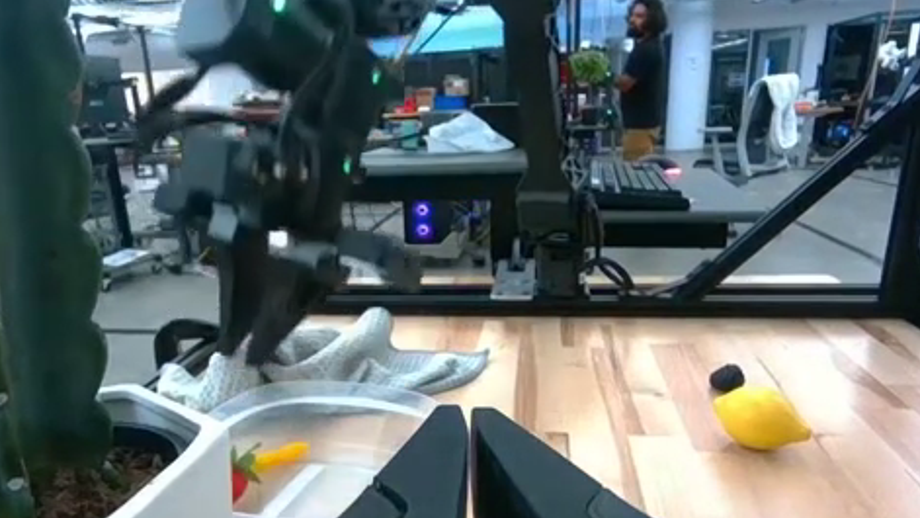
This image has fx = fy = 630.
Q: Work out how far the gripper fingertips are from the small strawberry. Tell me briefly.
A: Approximately 38.8 cm.
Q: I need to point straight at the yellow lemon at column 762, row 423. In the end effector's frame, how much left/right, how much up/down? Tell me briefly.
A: You'd move 25.1 cm to the right and 17.4 cm down.
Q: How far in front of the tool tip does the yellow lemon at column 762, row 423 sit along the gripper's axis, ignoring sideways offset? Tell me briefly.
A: Around 31.9 cm to go.
